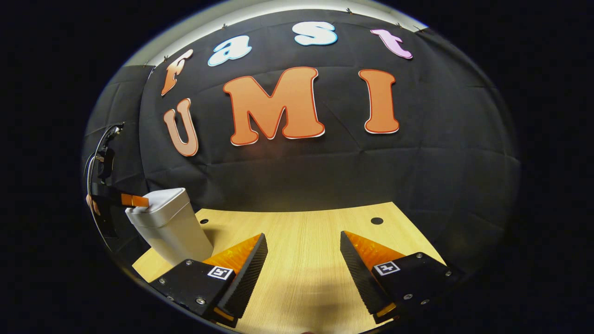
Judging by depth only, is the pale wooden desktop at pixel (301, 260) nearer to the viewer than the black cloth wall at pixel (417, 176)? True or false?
true
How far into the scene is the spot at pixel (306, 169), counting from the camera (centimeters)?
approx. 58.2 cm
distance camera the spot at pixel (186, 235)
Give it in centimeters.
approx. 30.8 cm
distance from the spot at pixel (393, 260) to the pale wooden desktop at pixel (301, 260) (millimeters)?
approx. 405 mm
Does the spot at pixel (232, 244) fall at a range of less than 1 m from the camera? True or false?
true
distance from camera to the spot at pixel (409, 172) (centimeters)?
approx. 54.9 cm
